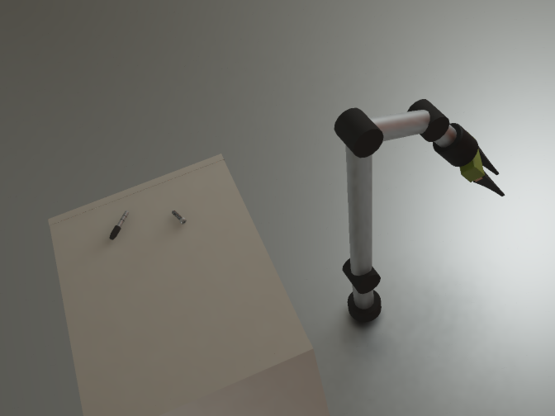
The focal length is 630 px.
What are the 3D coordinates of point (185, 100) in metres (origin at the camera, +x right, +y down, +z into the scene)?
(-0.303, -0.355, 2.101)

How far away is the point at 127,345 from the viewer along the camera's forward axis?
2.622 feet

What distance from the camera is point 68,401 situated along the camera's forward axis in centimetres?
146.7

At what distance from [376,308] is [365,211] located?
1.127ft

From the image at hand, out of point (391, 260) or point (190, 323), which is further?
point (391, 260)

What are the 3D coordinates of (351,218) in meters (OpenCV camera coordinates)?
(0.143, 0.020, 1.225)

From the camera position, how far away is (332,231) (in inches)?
65.28

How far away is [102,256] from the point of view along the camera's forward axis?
89.9 cm

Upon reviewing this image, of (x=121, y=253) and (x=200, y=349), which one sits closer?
(x=200, y=349)

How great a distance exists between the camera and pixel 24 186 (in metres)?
1.96

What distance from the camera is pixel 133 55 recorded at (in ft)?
7.58

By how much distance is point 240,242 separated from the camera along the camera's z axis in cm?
87.6

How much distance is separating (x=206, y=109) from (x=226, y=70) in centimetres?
19.7

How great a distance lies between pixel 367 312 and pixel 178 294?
71.1 centimetres

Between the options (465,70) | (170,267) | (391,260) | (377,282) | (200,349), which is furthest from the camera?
(465,70)

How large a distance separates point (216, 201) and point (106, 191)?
1044 mm

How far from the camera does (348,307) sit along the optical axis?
57.86 inches
